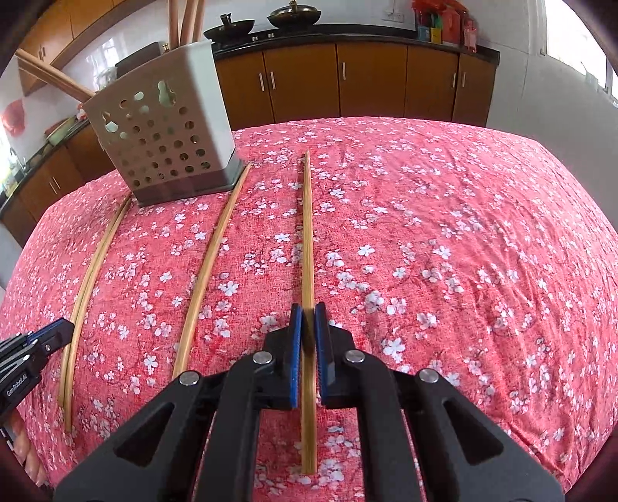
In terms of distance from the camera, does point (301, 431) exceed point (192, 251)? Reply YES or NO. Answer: NO
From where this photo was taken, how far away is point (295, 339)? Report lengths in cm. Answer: 8.7 centimeters
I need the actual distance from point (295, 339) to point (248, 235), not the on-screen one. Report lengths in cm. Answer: 10.4 centimeters
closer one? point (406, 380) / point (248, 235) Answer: Point (406, 380)
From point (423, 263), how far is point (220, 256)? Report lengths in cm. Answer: 13.9 centimeters
